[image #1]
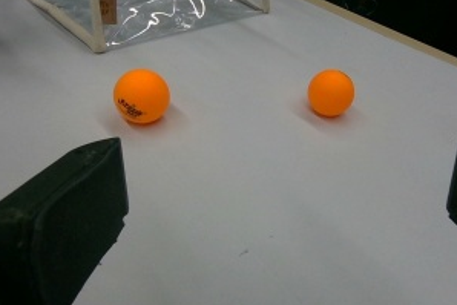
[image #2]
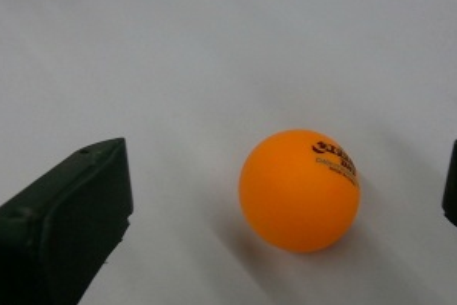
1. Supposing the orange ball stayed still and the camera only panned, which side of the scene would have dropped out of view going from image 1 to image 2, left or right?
Right
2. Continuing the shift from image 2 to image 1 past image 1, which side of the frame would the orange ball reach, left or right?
Left
